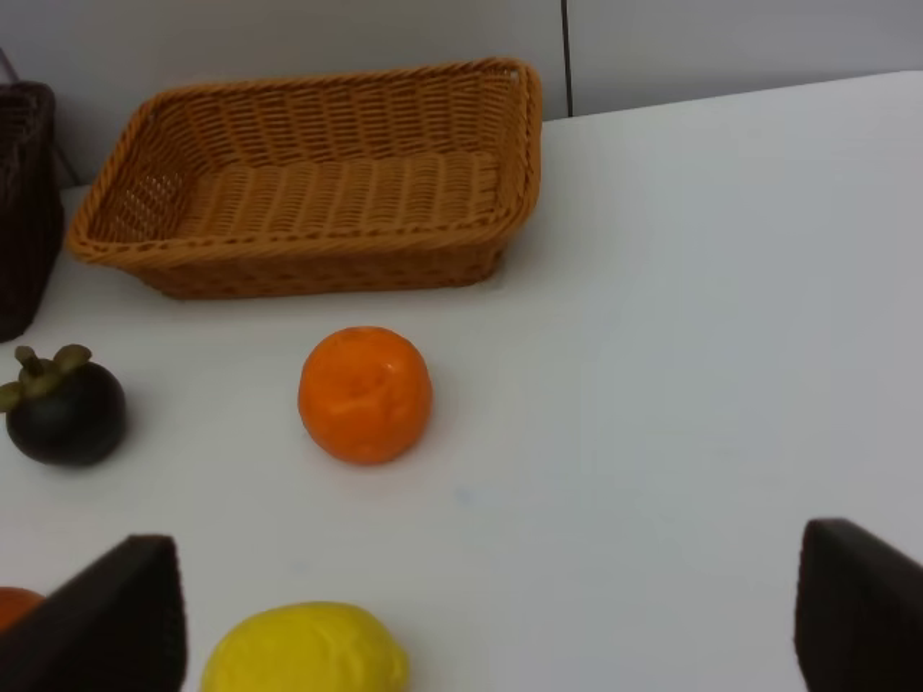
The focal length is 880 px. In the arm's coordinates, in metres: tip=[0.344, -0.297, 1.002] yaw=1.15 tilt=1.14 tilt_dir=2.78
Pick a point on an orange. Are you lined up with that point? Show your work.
Orange: at (365, 395)
Where the gripper would land, going straight down: below the image
Error right in the image ≈ -0.071 m
Error up in the image ≈ 0.224 m
Image right, in the arm's axes = (cos(yaw), sin(yaw)) = (cos(1.15), sin(1.15)) = (0.408, 0.913)
Image up, in the arm's axes = (-sin(yaw), cos(yaw)) = (-0.913, 0.408)
Move = error right · image right + error up · image up = -0.071 · (0.408, 0.913) + 0.224 · (-0.913, 0.408) = (-0.233, 0.027) m
Target = tip + move = (0.344, -0.297) + (-0.233, 0.027) = (0.111, -0.270) m
Distance to move = √((-0.233)² + 0.027²) = 0.235 m
Lined up (within 0.02 m)? 0.235 ≥ 0.02, so no
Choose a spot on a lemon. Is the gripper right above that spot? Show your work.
Lemon: at (306, 649)
Where the gripper would land, going straight down: below the image
Error right in the image ≈ -0.084 m
Error up in the image ≈ 0.087 m
Image right, in the arm's axes = (cos(yaw), sin(yaw)) = (cos(1.15), sin(1.15)) = (0.408, 0.913)
Image up, in the arm's axes = (-sin(yaw), cos(yaw)) = (-0.913, 0.408)
Move = error right · image right + error up · image up = -0.084 · (0.408, 0.913) + 0.087 · (-0.913, 0.408) = (-0.114, -0.041) m
Target = tip + move = (0.344, -0.297) + (-0.114, -0.041) = (0.230, -0.338) m
Distance to move = √((-0.114)² + (-0.041)²) = 0.121 m
Lined up (within 0.02 m)? 0.121 ≥ 0.02, so no
